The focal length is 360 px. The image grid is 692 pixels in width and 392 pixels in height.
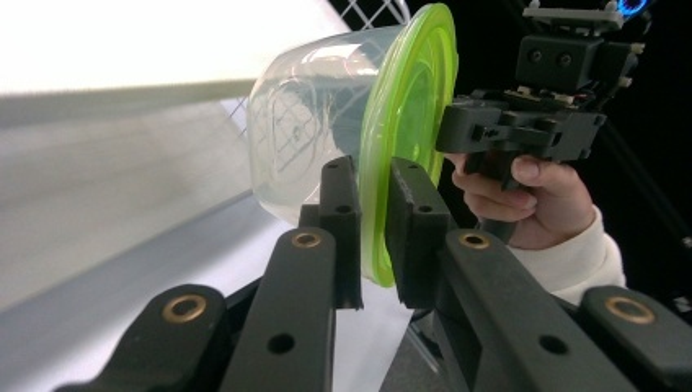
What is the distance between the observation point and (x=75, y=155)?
285mm

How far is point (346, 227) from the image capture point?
0.267 ft

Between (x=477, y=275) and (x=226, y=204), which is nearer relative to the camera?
(x=477, y=275)

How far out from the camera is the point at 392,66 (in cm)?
10.9

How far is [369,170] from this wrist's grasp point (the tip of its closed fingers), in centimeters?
0.4

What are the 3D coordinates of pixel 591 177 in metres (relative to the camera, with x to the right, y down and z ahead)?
(0.725, -0.056, 1.038)

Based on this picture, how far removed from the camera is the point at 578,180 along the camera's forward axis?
234 mm

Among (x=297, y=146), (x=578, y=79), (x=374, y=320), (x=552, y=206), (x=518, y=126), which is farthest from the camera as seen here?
(x=374, y=320)

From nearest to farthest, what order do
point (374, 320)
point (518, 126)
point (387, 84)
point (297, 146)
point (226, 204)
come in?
point (387, 84) → point (297, 146) → point (518, 126) → point (226, 204) → point (374, 320)

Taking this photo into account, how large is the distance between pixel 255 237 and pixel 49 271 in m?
0.18

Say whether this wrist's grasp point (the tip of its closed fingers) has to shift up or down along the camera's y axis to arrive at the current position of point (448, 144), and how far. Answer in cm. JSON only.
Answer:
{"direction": "up", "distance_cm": 2.1}

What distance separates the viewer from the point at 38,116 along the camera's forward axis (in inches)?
11.05

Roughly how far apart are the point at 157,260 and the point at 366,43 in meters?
0.26

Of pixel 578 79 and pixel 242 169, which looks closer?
pixel 578 79

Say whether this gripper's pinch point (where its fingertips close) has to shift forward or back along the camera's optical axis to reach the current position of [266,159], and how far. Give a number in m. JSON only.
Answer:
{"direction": "forward", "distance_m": 0.057}

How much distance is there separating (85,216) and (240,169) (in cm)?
16.5

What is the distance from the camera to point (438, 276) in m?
0.08

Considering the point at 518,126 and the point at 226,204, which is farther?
the point at 226,204

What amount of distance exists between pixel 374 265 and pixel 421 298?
0.117ft

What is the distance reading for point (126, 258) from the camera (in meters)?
0.29

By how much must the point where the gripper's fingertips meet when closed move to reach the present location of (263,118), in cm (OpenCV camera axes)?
(-4.2, -3.1, 5.4)

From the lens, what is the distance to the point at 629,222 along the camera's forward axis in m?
1.04

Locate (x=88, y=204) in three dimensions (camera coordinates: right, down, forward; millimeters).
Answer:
(-199, 7, 272)

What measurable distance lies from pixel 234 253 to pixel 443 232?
0.31 m

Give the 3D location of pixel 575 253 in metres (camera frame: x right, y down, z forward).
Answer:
(0.176, 0.044, 0.271)

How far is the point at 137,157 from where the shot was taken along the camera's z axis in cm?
32.2

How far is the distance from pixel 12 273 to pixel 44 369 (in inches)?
2.50
